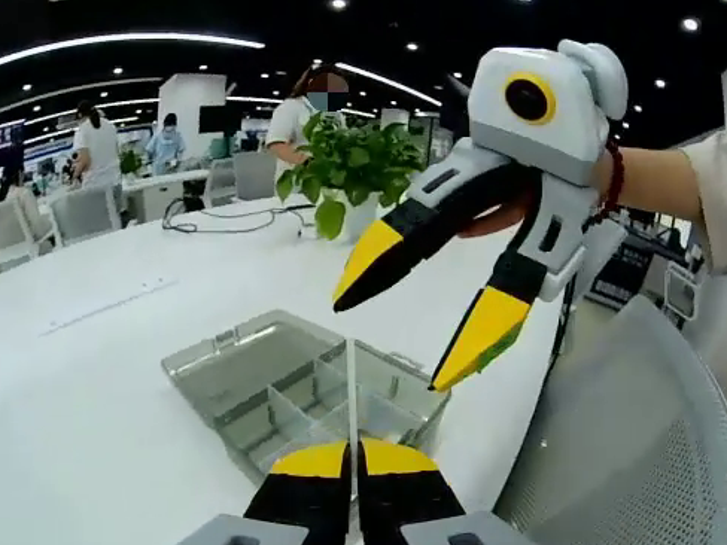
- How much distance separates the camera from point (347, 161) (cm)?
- About 67.0cm from the camera.
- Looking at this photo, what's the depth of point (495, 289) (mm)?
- Around 122mm.
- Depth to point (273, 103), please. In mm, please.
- About 5377mm from the camera.
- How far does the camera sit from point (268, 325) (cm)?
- Estimated at 35.2cm.
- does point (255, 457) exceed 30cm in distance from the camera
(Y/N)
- N.
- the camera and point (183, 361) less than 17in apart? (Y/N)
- Y.
